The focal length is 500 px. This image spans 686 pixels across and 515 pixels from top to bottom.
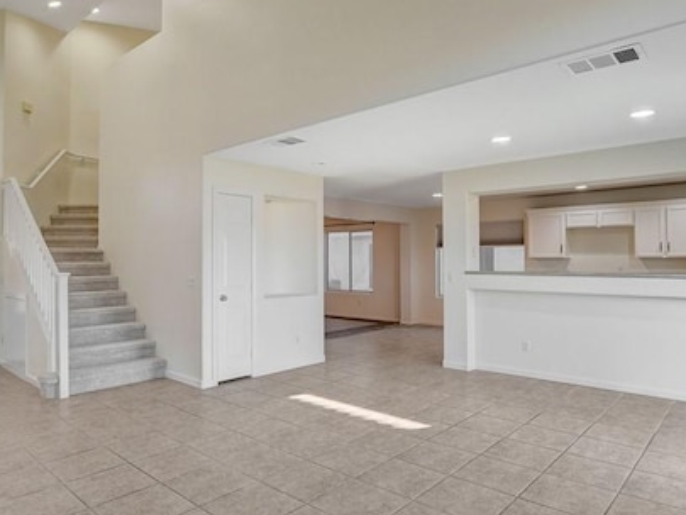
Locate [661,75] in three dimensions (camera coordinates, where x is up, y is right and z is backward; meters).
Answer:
(1.15, 2.00, -3.24)

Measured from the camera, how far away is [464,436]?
13.2ft

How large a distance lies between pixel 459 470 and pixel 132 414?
2933 mm

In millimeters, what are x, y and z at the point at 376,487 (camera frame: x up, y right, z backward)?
(-1406, 203, -3109)

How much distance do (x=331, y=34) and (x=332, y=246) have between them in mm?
8726

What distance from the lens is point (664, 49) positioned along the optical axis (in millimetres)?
2863

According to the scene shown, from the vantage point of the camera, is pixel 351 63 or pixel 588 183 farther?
pixel 588 183

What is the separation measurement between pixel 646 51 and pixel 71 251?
673 centimetres

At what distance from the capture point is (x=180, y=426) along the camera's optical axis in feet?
13.9

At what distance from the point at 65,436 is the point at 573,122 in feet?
16.1

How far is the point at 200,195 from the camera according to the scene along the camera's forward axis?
216 inches

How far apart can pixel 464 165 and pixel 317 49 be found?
2.64 metres

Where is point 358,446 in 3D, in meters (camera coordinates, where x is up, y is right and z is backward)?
(-1.41, 0.11, -3.79)

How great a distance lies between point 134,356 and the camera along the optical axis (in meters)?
5.88

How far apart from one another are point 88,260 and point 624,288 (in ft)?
21.8

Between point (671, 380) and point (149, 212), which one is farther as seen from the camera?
point (149, 212)

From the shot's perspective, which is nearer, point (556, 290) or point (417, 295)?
point (556, 290)

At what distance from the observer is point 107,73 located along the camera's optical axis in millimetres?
6932

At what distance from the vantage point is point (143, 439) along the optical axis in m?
3.90

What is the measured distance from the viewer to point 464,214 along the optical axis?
648 centimetres

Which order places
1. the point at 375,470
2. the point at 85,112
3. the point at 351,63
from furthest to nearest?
the point at 85,112
the point at 351,63
the point at 375,470

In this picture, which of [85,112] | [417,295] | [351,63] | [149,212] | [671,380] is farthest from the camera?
[417,295]

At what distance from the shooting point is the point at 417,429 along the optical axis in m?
4.16
